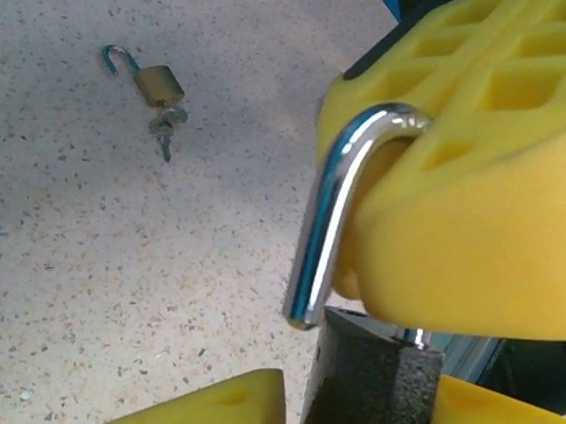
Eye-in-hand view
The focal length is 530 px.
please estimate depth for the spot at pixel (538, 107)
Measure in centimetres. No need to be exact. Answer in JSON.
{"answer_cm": 7}
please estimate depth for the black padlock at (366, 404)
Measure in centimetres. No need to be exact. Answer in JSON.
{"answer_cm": 7}
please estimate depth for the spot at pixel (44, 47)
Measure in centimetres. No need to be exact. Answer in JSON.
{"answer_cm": 33}
